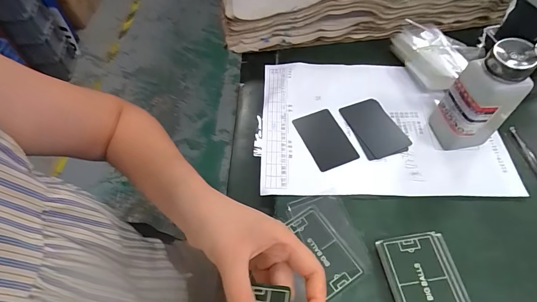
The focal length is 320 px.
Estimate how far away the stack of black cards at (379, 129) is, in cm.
41.4
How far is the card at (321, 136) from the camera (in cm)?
40.3
